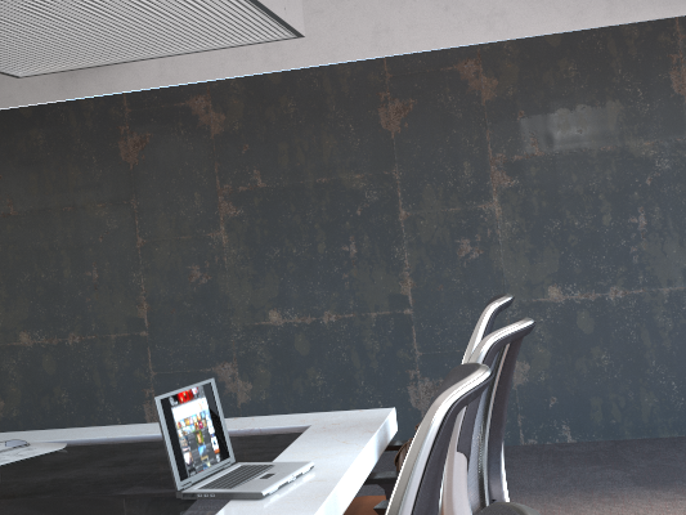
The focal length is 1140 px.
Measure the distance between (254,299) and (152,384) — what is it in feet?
3.02

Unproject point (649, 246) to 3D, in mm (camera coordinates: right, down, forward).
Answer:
(1866, -73, 7163)

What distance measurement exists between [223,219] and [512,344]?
4.73m

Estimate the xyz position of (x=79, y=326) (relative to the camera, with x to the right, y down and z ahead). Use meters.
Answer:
(-1.82, 0.48, 7.79)

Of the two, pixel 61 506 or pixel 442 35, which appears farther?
pixel 442 35

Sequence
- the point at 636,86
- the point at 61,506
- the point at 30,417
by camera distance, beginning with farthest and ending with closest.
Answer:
the point at 30,417 > the point at 636,86 > the point at 61,506

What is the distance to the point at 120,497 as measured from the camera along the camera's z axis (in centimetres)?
322

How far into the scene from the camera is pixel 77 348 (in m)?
7.80

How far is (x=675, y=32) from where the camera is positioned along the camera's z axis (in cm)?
709

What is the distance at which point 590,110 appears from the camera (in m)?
7.19

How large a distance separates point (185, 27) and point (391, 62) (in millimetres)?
3019

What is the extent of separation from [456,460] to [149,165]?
17.4 feet

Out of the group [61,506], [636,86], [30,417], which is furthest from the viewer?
[30,417]

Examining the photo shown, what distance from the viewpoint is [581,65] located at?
7186mm

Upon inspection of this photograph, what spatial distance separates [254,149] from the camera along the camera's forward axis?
7.55 metres

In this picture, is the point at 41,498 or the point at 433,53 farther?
the point at 433,53

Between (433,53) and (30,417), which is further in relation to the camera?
(30,417)

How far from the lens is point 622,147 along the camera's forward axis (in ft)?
23.5

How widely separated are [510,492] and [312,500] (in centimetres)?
333

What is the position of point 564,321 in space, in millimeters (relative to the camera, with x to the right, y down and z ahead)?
(1368, 390, 7260)

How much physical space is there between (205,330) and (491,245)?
1.97 metres

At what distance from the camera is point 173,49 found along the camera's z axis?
4.99 meters

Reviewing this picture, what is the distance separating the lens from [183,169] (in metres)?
7.63
